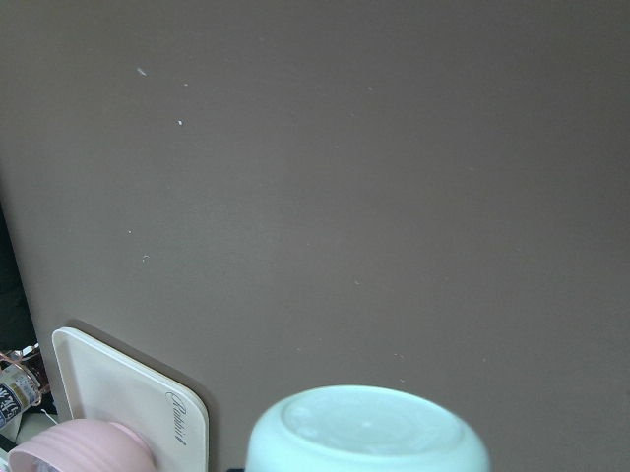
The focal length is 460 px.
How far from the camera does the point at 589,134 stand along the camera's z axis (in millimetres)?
218

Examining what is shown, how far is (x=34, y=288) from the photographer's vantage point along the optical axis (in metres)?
0.528

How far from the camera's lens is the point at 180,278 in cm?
40.4

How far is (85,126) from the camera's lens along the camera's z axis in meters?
0.367

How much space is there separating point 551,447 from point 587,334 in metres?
0.100

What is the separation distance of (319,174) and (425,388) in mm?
177

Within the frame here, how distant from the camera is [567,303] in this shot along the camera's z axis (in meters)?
0.261

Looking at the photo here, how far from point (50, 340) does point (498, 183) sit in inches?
22.16

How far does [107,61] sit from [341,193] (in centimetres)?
19.4

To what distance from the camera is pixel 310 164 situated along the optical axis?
0.960ft

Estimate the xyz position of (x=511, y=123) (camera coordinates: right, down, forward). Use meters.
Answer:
(0.099, -0.058, 0.231)

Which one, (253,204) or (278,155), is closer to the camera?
(278,155)

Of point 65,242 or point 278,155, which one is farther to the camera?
point 65,242

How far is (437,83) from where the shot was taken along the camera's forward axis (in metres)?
0.237

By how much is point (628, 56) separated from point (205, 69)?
0.754ft

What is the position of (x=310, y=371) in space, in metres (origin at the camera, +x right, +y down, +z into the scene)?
(-0.004, 0.111, 0.385)

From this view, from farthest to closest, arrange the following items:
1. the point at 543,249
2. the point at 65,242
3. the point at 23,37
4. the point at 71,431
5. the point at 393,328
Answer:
1. the point at 71,431
2. the point at 65,242
3. the point at 23,37
4. the point at 393,328
5. the point at 543,249

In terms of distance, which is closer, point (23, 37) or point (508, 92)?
point (508, 92)

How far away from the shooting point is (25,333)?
577mm

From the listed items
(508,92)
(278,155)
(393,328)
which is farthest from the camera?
(393,328)

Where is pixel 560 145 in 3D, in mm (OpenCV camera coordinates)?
(121, -46, 225)

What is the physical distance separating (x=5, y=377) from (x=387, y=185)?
0.609 meters

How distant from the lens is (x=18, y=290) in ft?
1.760
